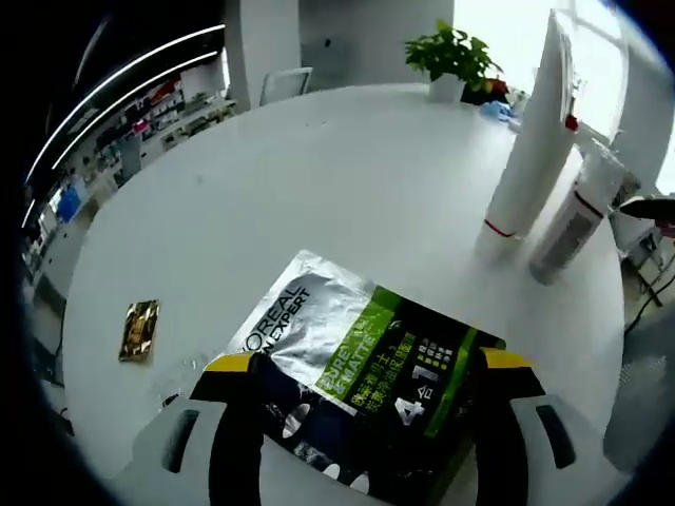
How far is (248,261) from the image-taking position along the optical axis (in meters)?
0.167

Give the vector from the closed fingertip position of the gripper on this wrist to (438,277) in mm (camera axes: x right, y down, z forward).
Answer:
(58, -37, 27)

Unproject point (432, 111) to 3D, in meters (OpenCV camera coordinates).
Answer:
(0.207, -0.418, 0.507)

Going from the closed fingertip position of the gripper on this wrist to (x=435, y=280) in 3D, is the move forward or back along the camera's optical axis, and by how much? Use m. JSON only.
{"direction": "forward", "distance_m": 0.025}

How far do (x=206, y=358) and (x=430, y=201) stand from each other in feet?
0.775

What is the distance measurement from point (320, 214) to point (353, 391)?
0.157 metres

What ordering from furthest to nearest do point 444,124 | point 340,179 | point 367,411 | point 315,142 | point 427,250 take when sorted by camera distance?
point 444,124 > point 315,142 > point 340,179 > point 427,250 > point 367,411

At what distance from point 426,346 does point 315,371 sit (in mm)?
50

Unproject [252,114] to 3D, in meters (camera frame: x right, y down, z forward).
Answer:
(-0.381, -0.513, 0.603)

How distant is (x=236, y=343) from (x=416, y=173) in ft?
0.816

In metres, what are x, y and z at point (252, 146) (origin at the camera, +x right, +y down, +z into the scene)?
(-0.204, -0.214, 0.350)

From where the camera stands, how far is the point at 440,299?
139mm

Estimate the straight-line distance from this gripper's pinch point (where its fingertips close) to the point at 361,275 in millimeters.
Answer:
50

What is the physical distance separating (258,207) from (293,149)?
0.156m

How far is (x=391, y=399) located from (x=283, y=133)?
467 mm

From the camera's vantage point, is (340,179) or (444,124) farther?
(444,124)

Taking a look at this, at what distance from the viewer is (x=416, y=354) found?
9.0 centimetres

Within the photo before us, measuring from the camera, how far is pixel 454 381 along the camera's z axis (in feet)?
0.264

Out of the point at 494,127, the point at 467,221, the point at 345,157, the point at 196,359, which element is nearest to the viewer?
the point at 196,359

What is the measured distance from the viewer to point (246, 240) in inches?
7.20

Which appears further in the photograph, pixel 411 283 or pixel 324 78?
pixel 324 78

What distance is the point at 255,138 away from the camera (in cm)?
38.1

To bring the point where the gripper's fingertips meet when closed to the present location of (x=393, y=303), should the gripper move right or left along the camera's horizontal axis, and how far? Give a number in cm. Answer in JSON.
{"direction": "right", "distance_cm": 1.9}

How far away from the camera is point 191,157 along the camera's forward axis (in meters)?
0.382

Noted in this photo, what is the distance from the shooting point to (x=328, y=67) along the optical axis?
6.837 feet

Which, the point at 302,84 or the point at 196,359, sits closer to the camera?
the point at 196,359

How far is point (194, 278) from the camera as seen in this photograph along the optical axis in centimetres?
15.7
